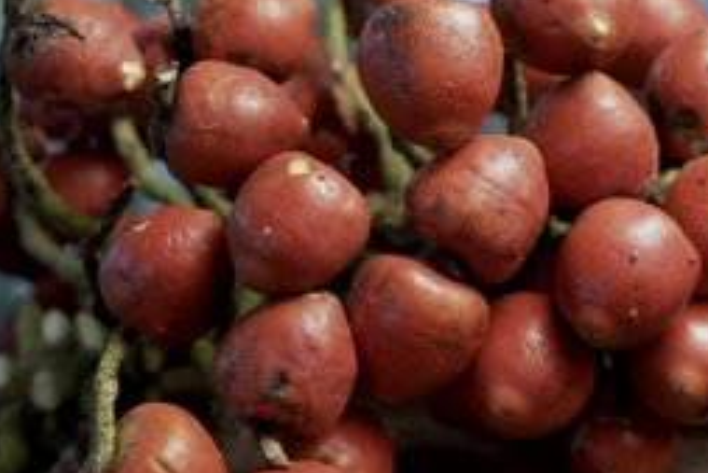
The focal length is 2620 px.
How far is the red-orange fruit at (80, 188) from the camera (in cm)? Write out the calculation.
Opposite edges: (43, 175), (129, 175)
Physical size ~ 2.4 cm
Size in pixels = 129 - 43 = 86 px
Distance = focal length * physical size / size in pixels = 2620 * 2.4 / 86 = 73.1 cm
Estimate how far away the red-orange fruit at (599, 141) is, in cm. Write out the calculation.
Opposite edges: (590, 71), (641, 197)
Physical size ~ 3.6 cm
Size in pixels = sqrt((641 - 590)**2 + (197 - 71)**2) = 136 px
Distance = focal length * physical size / size in pixels = 2620 * 3.6 / 136 = 69.4 cm
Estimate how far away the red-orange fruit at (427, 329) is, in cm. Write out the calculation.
Opposite edges: (402, 255), (402, 402)
Physical size ~ 3.7 cm
Size in pixels = 402 - 255 = 147 px
Distance = focal length * physical size / size in pixels = 2620 * 3.7 / 147 = 65.9 cm
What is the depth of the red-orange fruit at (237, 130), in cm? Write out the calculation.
Opposite edges: (165, 131), (310, 131)
Physical size ~ 3.8 cm
Size in pixels = 310 - 165 = 145 px
Distance = focal length * physical size / size in pixels = 2620 * 3.8 / 145 = 68.7 cm
